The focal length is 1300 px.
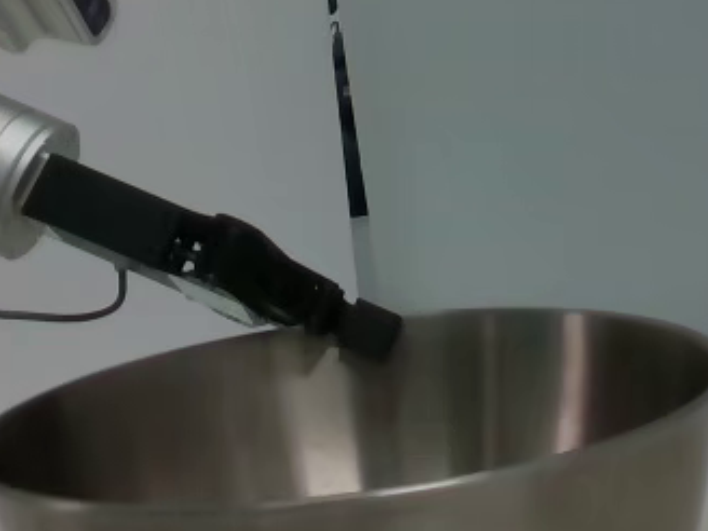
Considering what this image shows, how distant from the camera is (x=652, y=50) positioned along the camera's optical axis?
0.749m

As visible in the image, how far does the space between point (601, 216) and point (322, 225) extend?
259 millimetres

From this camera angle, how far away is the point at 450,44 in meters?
0.898

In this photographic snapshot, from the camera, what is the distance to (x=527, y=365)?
1.632 ft

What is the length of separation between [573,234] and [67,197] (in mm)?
425

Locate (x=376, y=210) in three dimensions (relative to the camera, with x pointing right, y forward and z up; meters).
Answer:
(0.017, 1.014, 0.043)

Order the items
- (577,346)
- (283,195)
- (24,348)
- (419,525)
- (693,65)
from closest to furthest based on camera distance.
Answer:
1. (419,525)
2. (577,346)
3. (693,65)
4. (24,348)
5. (283,195)

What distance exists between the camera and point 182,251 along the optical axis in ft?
1.598

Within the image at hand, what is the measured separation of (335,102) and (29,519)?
70.3 centimetres

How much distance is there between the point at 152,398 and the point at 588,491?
8.38 inches

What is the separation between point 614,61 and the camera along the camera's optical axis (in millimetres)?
775

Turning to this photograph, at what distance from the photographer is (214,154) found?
94.3 cm

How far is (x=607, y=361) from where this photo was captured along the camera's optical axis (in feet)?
1.548

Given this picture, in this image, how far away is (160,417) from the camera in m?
0.480

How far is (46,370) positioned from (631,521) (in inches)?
24.61

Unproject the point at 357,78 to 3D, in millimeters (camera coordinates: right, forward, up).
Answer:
(2, 998, 144)

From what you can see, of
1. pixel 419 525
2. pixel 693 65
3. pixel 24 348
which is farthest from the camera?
pixel 24 348

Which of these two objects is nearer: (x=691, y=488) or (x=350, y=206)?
(x=691, y=488)

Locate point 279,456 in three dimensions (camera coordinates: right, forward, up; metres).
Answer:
(-0.028, 0.501, -0.072)

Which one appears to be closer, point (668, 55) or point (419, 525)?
point (419, 525)

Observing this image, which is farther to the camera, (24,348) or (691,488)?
(24,348)

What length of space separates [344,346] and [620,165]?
341mm

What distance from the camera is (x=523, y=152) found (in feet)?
2.822
